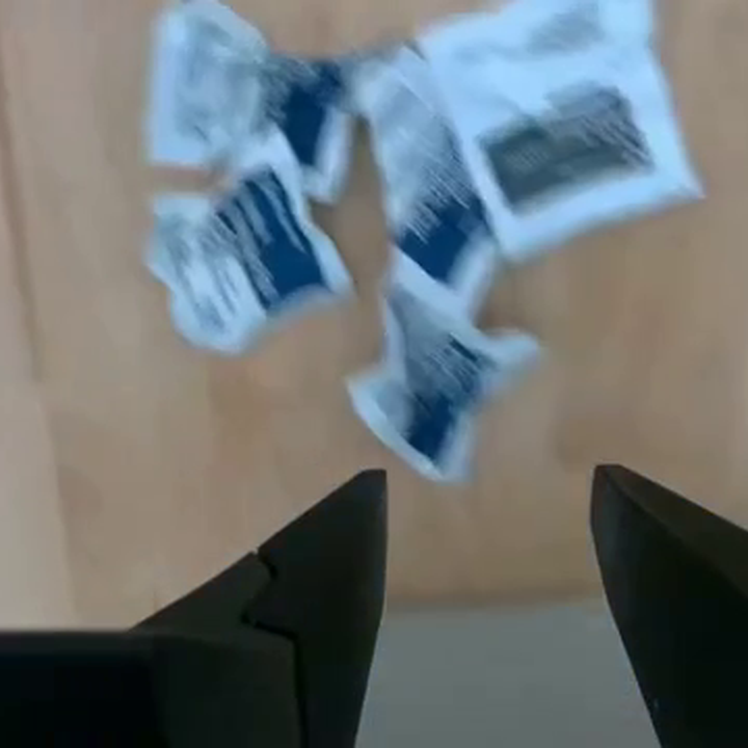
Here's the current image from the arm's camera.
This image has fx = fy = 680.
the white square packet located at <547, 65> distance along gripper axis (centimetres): 7.1
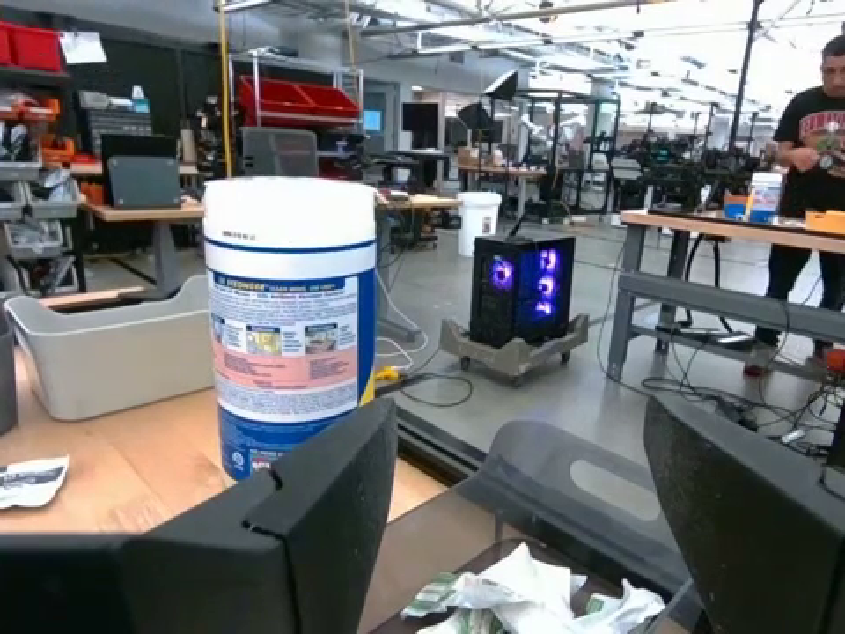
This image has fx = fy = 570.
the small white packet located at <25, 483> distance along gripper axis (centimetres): 23.9
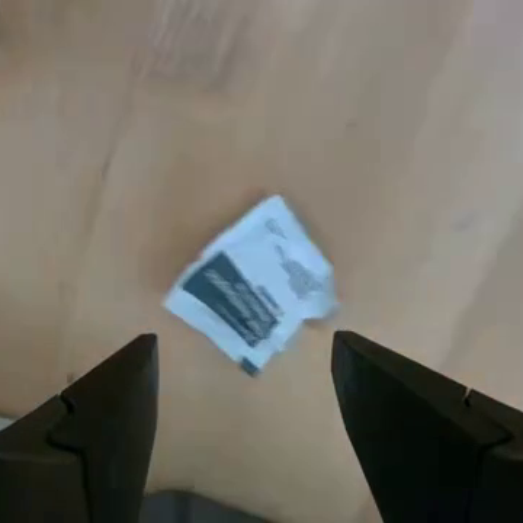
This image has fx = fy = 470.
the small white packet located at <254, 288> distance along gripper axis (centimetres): 5.6
